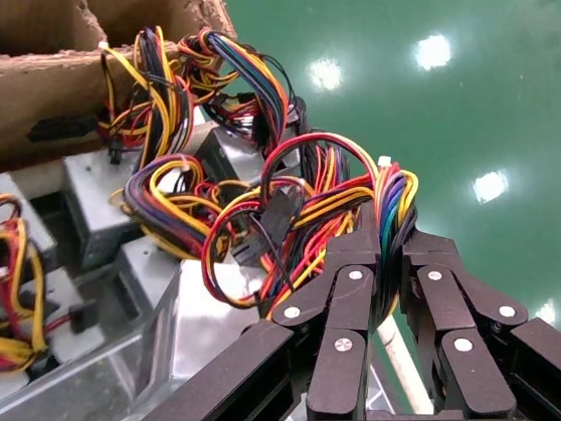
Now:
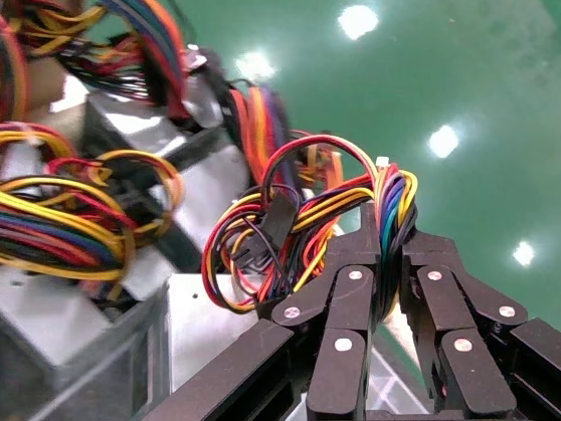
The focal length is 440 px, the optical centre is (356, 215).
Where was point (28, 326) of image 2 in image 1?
[148, 282]
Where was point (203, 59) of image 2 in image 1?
[297, 117]
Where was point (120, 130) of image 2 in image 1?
[229, 158]
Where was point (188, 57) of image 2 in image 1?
[288, 115]
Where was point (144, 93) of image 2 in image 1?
[251, 135]
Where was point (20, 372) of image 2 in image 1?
[117, 309]
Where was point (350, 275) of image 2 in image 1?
on the gripper
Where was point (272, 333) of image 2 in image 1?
on the gripper
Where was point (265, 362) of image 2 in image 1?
on the gripper
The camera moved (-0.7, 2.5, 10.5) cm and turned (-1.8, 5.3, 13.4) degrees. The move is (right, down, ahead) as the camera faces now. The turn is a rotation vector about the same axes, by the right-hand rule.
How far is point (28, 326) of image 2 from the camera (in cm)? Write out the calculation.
In image 1: (148, 282)
Lens distortion: small
Without the rotation = (148, 282) rotated by (1.8, -5.3, -13.4) degrees = (119, 324)
Shift in x = 119 - 28 = 91 px
Pixels from centre = 119 - 356 = -237 px
Depth = (focal length * move right - pixels from centre * move ahead) / shift = (440 * (-0.7) - (-237) * 10.5) / 91 = (-308 - (-2488.5)) / 91 = 2180.5 / 91 = 24.0 cm
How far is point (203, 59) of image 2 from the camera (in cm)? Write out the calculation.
In image 1: (297, 117)
Lens distortion: small
Without the rotation = (297, 117) rotated by (1.8, -5.3, -13.4) degrees = (231, 122)
Shift in y = 122 - 59 = 63 px
Pixels from centre = 122 - 215 = -93 px
Depth = (focal length * move down - pixels from centre * move ahead) / shift = (440 * 2.5 - (-93) * 10.5) / 63 = (1100 - (-976.5)) / 63 = 2076.5 / 63 = 33.0 cm
